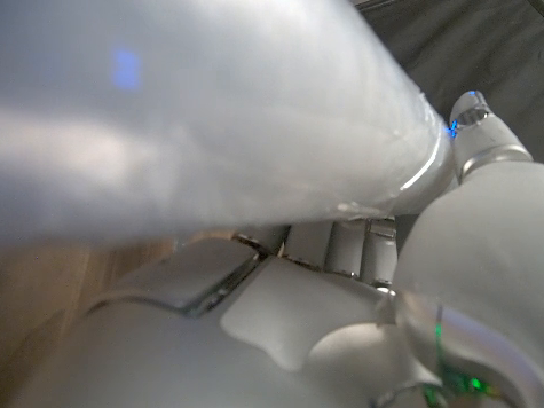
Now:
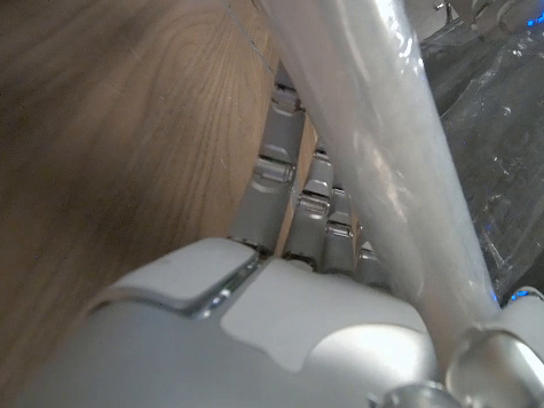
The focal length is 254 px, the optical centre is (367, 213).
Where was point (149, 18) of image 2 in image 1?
out of view
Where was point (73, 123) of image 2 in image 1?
out of view
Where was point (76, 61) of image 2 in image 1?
out of view
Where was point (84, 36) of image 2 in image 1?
out of view
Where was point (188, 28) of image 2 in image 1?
out of view
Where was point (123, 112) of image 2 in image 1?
out of view
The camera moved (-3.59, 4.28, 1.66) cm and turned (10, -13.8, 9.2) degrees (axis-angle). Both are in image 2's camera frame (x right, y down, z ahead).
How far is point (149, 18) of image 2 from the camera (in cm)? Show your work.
Same point in image 1: out of view, so can't triangulate
Depth by eye ≈ 20.5 cm
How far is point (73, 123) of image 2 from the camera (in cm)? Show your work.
Same point in image 1: out of view, so can't triangulate
Depth by eye ≈ 11.8 cm
